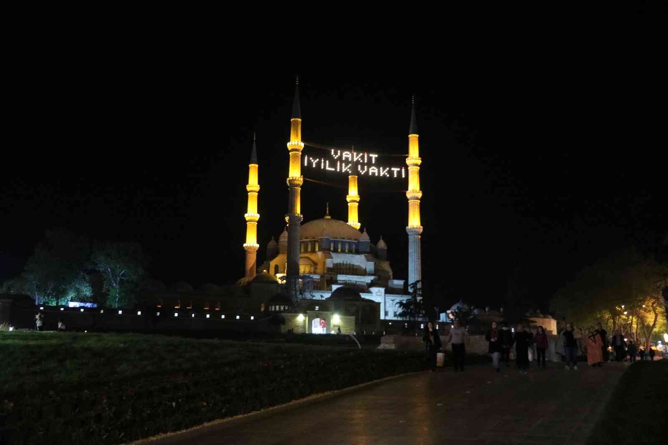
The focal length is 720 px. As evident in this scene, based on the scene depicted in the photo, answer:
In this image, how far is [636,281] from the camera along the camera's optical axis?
4312cm

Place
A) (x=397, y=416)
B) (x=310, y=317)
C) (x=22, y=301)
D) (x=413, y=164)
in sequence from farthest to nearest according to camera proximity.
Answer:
1. (x=413, y=164)
2. (x=310, y=317)
3. (x=22, y=301)
4. (x=397, y=416)

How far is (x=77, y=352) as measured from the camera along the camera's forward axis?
20.3 metres

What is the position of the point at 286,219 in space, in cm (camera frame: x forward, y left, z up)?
(7038, 461, 26)

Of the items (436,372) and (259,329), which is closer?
(436,372)

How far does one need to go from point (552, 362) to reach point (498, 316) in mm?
41417

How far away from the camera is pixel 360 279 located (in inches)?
2916

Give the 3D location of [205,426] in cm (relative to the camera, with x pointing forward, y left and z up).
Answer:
(973, 173, -274)

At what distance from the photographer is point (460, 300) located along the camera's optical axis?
70938mm

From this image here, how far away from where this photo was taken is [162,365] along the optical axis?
19.0m

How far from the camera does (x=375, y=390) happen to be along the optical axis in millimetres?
13312

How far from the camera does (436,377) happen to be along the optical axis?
50.6 ft

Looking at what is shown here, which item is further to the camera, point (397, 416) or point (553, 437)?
point (397, 416)

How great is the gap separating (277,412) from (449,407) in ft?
8.41

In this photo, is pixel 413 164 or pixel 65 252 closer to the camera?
pixel 65 252

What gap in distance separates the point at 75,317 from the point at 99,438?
1620 inches

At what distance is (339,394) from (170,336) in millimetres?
22185

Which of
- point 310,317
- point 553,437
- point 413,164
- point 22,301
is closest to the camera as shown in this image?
point 553,437

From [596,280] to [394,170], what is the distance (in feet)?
96.3

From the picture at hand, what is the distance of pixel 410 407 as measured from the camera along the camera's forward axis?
10.8 metres

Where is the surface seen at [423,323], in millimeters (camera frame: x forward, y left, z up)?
(62219, -7674, -8680)

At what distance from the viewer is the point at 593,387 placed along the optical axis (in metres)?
13.3

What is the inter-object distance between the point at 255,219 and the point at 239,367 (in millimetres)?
60604
